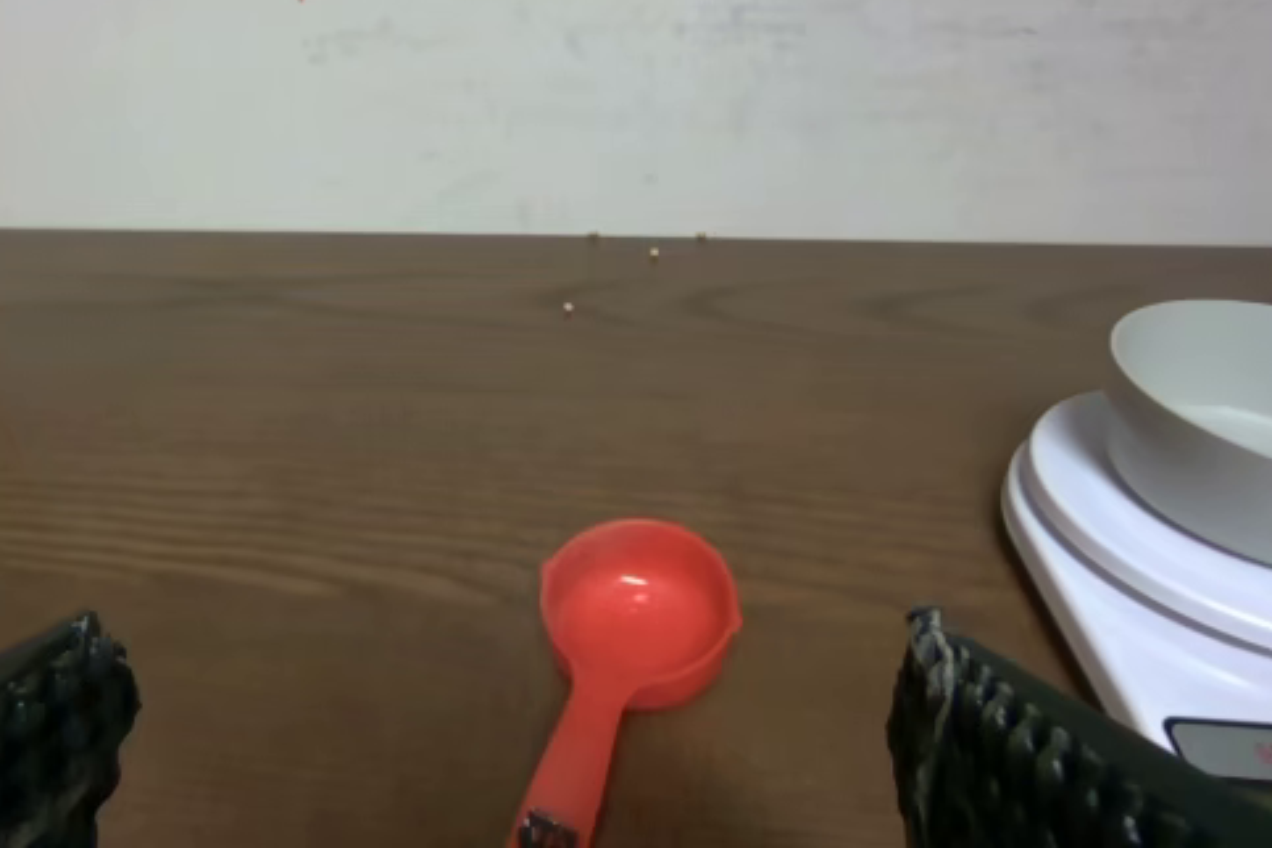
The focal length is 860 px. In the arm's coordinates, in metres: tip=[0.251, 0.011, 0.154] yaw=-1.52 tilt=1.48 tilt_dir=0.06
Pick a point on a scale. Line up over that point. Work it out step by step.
Scale: pixel (1210, 636)
Going straight down, the gripper lands: below the picture
Gap right in the picture ≈ 0.215 m
Gap up in the picture ≈ 0.123 m
Picture right, in the arm's axes = (cos(yaw), sin(yaw)) = (cos(-1.52), sin(-1.52)) = (0.051, -0.999)
Picture up, in the arm's axes = (-sin(yaw), cos(yaw)) = (0.999, 0.051)
Move = gap right * picture right + gap up * picture up = 0.215 * (0.051, -0.999) + 0.123 * (0.999, 0.051) = (0.134, -0.209) m
Goal = tip + move = (0.251, 0.011) + (0.134, -0.209) = (0.385, -0.198) m
Length of the move = sqrt(0.134^2 + (-0.209)^2) = 0.248 m
Lined up already (within 0.02 m)? 0.248 >= 0.02, so no
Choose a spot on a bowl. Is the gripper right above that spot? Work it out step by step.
Bowl: pixel (1233, 370)
Going straight down, the gripper lands: below the picture
Gap right in the picture ≈ 0.277 m
Gap up in the picture ≈ 0.223 m
Picture right, in the arm's axes = (cos(yaw), sin(yaw)) = (cos(-1.52), sin(-1.52)) = (0.051, -0.999)
Picture up, in the arm's axes = (-sin(yaw), cos(yaw)) = (0.999, 0.051)
Move = gap right * picture right + gap up * picture up = 0.277 * (0.051, -0.999) + 0.223 * (0.999, 0.051) = (0.237, -0.265) m
Goal = tip + move = (0.251, 0.011) + (0.237, -0.265) = (0.488, -0.254) m
Length of the move = sqrt(0.237^2 + (-0.265)^2) = 0.356 m
Lined up (within 0.02 m)? 0.356 >= 0.02, so no
